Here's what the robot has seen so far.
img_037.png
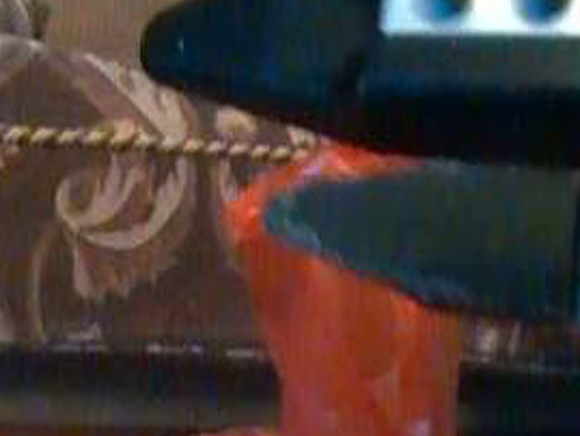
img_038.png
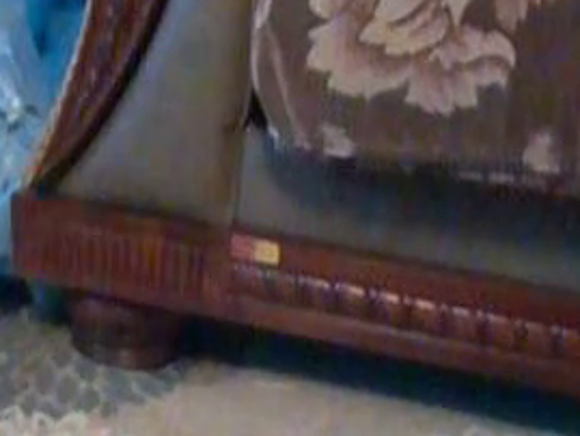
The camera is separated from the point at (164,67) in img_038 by 782 mm.
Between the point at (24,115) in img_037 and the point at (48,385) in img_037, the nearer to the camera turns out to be the point at (24,115) in img_037.
